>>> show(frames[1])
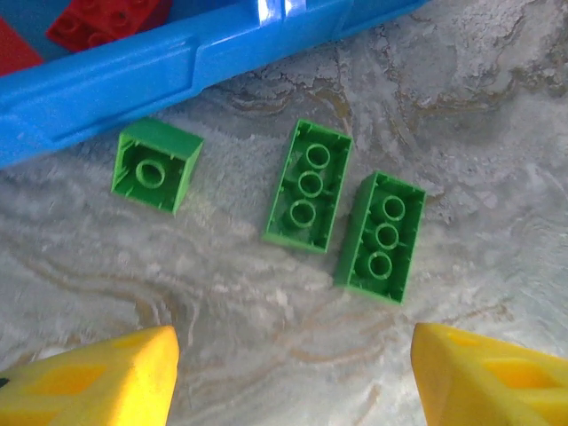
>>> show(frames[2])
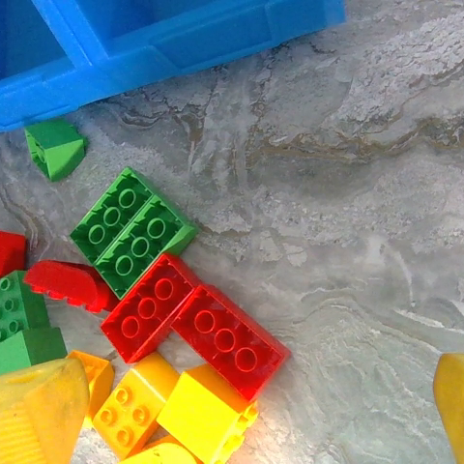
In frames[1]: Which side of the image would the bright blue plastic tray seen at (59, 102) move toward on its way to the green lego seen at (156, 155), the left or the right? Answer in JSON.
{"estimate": "right"}
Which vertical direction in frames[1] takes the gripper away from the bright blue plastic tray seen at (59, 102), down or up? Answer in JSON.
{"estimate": "down"}
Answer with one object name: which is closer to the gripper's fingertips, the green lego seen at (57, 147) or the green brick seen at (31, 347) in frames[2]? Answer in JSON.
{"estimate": "green brick"}
